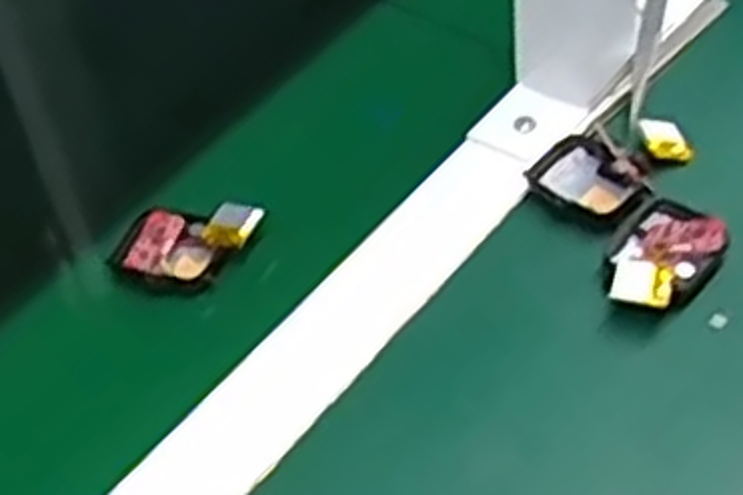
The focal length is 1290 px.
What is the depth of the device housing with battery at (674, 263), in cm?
50.3
